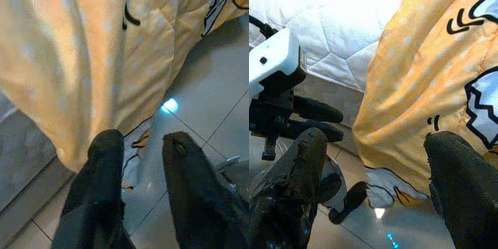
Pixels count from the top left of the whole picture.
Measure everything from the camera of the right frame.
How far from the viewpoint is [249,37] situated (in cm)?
50.1

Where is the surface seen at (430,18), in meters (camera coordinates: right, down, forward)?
(0.075, -0.139, 0.275)

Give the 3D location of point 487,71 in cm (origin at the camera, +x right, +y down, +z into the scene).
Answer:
(13.0, -6.0, 24.3)

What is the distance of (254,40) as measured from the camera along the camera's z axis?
19.57 inches

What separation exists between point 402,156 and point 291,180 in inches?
11.38

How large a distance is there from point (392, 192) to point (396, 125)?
20.6 cm

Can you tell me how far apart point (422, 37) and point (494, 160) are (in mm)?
189

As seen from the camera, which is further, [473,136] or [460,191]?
[473,136]

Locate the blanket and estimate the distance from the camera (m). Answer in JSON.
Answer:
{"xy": [429, 93], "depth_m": 0.288}

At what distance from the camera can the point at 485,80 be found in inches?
9.60

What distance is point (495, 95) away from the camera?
0.24 m

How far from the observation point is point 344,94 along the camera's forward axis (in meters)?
0.45

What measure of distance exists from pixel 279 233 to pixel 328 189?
1.400 feet

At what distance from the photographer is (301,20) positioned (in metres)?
0.40

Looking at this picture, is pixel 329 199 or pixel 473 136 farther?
pixel 329 199

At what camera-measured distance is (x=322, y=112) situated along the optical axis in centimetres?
27.7

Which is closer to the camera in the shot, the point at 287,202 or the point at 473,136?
the point at 287,202

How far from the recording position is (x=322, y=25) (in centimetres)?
37.9
